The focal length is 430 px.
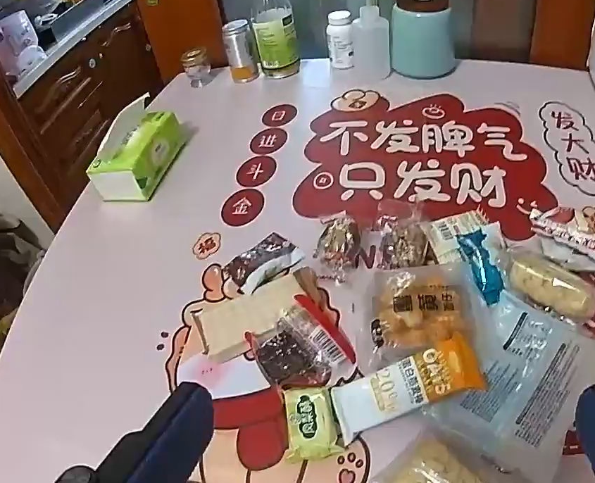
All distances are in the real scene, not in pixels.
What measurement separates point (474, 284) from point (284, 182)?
0.278 m

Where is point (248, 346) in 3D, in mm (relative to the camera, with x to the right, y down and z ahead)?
(-48, 96, 395)

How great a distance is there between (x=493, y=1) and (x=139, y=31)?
63.68 inches

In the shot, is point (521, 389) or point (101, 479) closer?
point (101, 479)

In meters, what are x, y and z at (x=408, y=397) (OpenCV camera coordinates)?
(0.081, 0.118, 0.305)

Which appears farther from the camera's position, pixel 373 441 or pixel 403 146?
pixel 403 146

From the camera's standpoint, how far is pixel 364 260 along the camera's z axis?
0.444 meters

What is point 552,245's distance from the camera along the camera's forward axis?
34.4cm

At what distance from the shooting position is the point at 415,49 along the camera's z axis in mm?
627

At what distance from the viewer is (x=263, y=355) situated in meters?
0.370

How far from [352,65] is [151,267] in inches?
18.84

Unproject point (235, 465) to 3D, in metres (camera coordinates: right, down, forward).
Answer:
(-0.060, 0.187, 0.331)

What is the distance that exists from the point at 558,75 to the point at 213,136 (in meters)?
0.599

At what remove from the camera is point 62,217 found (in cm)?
139.3

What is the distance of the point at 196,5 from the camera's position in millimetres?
742

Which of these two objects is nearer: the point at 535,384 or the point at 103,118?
the point at 535,384

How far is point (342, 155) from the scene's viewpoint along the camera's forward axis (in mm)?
562

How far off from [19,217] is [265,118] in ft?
3.951

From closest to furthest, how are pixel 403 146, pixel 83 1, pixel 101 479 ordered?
pixel 101 479 → pixel 403 146 → pixel 83 1

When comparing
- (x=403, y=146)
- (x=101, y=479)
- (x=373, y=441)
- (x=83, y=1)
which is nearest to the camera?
(x=101, y=479)

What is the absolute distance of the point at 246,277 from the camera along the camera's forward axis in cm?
43.7

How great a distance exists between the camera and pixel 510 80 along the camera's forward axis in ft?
2.066

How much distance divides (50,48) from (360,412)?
1603mm
